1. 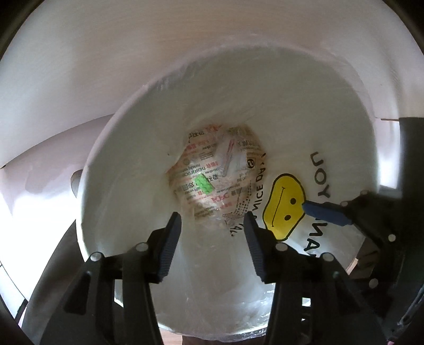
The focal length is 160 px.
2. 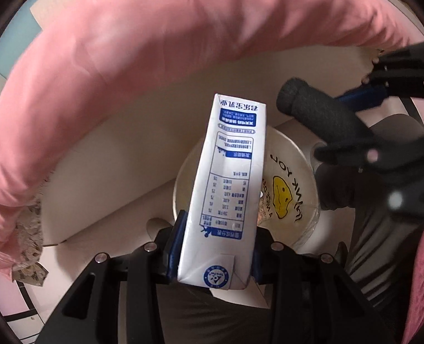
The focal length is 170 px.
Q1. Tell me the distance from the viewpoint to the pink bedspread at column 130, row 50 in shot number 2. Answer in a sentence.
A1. The pink bedspread at column 130, row 50 in shot number 2 appears at a camera distance of 0.068 metres.

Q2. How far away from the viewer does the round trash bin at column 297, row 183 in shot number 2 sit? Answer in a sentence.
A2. The camera sees the round trash bin at column 297, row 183 in shot number 2 at a depth of 0.317 metres.

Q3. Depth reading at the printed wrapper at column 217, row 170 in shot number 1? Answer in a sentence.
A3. Seen from the camera, the printed wrapper at column 217, row 170 in shot number 1 lies at a depth of 0.354 metres.

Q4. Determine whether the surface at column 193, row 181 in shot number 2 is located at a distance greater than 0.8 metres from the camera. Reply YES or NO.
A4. NO

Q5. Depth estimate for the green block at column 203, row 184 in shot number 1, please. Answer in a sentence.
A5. The camera sees the green block at column 203, row 184 in shot number 1 at a depth of 0.354 metres.

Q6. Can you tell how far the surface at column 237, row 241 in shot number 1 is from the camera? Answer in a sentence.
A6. The surface at column 237, row 241 in shot number 1 lies at roughly 0.253 metres from the camera.

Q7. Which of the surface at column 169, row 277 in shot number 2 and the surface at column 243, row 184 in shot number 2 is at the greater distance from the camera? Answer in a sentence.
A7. Of the surface at column 169, row 277 in shot number 2 and the surface at column 243, row 184 in shot number 2, the more remote from the camera is the surface at column 243, row 184 in shot number 2.

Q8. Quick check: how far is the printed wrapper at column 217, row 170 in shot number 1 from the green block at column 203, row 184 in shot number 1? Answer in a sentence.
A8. distance from the printed wrapper at column 217, row 170 in shot number 1 to the green block at column 203, row 184 in shot number 1 is roughly 0.044 metres

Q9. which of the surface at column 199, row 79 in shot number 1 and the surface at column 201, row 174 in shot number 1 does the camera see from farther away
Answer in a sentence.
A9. Between the surface at column 199, row 79 in shot number 1 and the surface at column 201, row 174 in shot number 1, the greater distance from the camera belongs to the surface at column 201, row 174 in shot number 1.

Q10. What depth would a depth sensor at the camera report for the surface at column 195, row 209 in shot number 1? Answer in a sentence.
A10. The surface at column 195, row 209 in shot number 1 is at a depth of 0.340 metres.

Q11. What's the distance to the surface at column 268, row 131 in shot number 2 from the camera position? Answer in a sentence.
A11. The distance from the camera to the surface at column 268, row 131 in shot number 2 is 0.290 metres.

